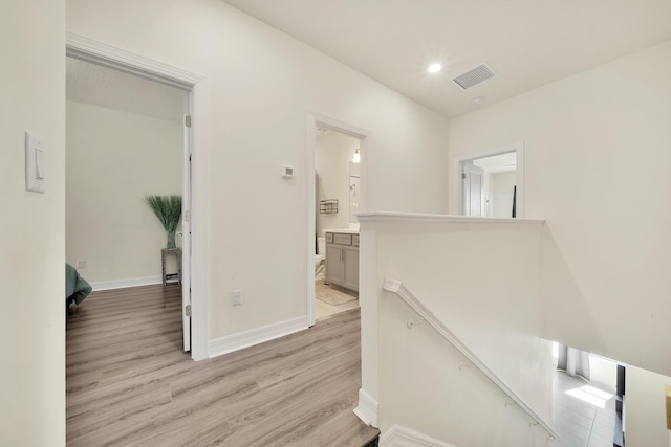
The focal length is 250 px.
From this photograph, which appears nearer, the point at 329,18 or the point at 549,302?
the point at 329,18

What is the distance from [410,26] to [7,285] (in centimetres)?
296

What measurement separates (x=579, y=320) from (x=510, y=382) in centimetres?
127

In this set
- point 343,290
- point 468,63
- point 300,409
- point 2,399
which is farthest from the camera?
point 343,290

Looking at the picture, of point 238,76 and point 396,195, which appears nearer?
point 238,76

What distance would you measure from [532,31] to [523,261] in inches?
92.2

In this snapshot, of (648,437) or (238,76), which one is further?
(648,437)

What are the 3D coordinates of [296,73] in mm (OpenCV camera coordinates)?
(-384, -1464, 2414)

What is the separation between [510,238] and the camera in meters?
2.64

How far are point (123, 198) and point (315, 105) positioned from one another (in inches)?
138

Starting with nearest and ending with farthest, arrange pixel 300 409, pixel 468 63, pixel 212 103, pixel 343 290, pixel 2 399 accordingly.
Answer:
pixel 2 399 < pixel 300 409 < pixel 212 103 < pixel 468 63 < pixel 343 290

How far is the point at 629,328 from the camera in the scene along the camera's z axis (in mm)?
2688

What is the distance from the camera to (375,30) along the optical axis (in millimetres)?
2334

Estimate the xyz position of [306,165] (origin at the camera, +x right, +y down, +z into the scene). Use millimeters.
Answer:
(-286, -571, 2449)

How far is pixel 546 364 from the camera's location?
11.2 feet

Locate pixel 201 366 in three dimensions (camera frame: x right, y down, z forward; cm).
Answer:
(-95, 102, 176)

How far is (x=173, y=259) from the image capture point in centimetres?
416

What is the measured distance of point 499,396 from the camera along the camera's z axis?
222cm

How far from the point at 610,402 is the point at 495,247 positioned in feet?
15.2

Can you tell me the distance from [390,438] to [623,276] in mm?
3245

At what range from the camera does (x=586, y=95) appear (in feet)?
9.70

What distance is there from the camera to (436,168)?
4.05m

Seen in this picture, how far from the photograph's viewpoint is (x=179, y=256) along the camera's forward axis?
4066 mm
